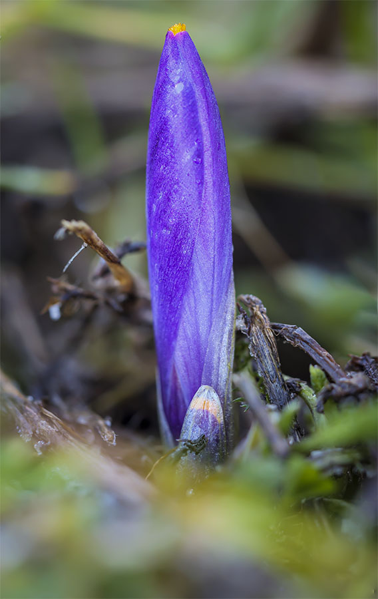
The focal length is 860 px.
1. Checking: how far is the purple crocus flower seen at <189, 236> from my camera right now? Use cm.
Roughly 9.3 cm
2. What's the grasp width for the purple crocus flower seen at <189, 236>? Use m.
Roughly 0.009 m
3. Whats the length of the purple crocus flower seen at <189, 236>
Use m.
Roughly 0.045 m
